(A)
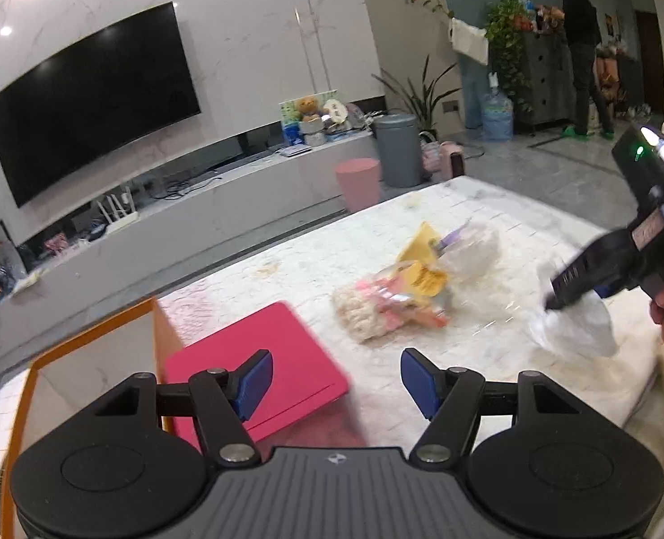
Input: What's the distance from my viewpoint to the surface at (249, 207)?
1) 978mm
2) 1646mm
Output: 2) 1646mm
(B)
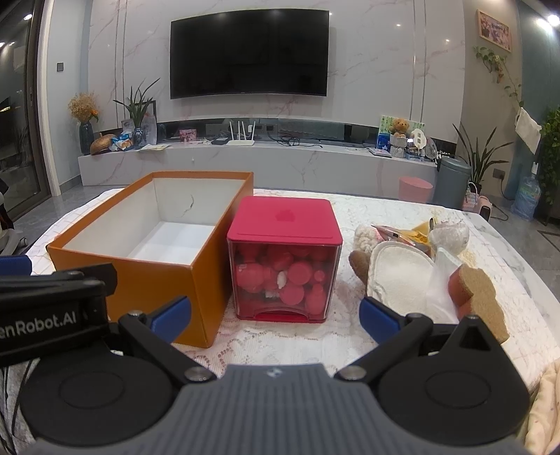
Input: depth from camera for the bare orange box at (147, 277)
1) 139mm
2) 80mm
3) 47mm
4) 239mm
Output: 4) 239mm
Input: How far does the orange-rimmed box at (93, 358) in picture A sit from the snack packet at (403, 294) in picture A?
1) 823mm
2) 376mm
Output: 2) 376mm
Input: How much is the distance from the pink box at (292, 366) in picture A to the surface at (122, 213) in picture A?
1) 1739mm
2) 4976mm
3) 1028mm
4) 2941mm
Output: 1) 1739mm
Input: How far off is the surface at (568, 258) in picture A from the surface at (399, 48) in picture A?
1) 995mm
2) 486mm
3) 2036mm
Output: 3) 2036mm
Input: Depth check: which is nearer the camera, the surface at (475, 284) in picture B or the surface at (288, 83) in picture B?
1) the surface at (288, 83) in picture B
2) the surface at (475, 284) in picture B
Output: 2) the surface at (475, 284) in picture B
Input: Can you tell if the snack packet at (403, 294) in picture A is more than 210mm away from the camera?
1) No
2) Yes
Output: 2) Yes
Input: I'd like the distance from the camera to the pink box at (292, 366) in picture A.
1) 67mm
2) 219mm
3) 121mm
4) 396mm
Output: 2) 219mm
